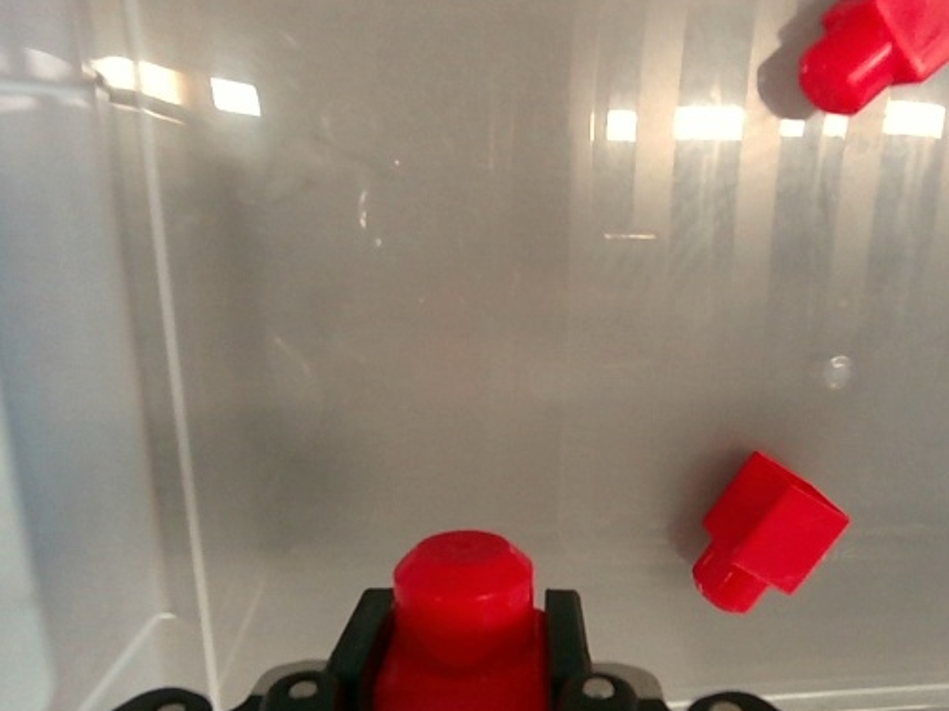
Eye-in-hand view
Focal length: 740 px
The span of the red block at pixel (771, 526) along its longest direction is 2.3 inches.
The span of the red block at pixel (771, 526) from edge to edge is 1.6 inches.
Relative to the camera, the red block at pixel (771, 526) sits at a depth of 10.5 inches.
